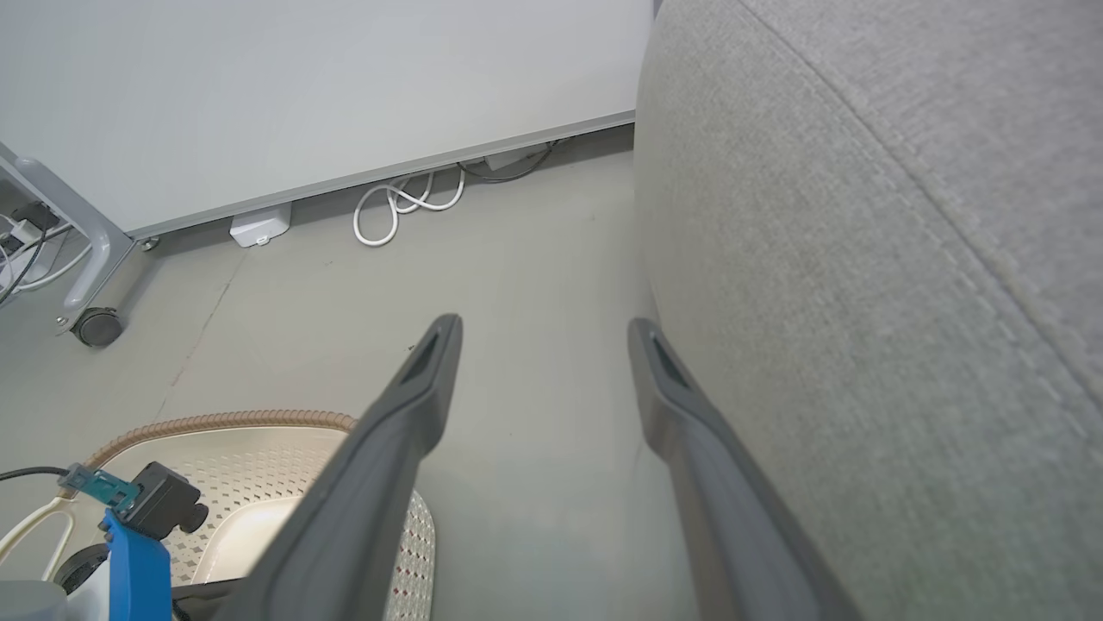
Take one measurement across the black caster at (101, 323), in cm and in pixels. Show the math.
Actual size ~ 6.7 cm
Edge pixels: (82, 343), (115, 310)
Size in pixels = sqrt((115 - 82)**2 + (343 - 310)**2) = 47 px
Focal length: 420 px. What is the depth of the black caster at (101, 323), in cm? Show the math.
Distance from the camera = focal length * actual size / size in pixels = 420 * 6.7 / 47 = 59.9 cm
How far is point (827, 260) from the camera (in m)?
0.122
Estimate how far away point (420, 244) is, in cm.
65.4
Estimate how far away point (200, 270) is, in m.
0.724
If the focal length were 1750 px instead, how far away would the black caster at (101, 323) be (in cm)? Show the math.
Distance from the camera = focal length * actual size / size in pixels = 1750 * 6.7 / 47 = 249.5 cm
